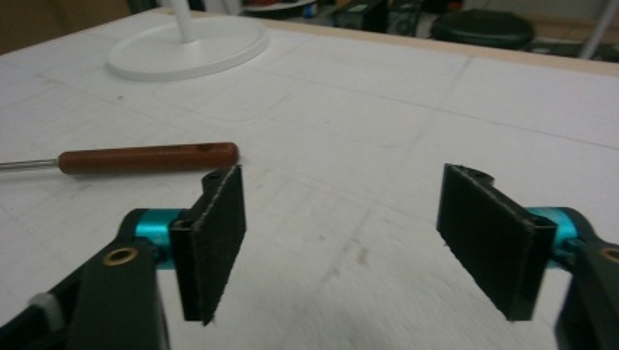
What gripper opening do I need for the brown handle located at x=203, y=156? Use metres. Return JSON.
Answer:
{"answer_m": 0.016}
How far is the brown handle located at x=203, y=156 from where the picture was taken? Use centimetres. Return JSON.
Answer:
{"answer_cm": 21.9}
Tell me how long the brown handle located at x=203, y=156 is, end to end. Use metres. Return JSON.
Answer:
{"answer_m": 0.125}
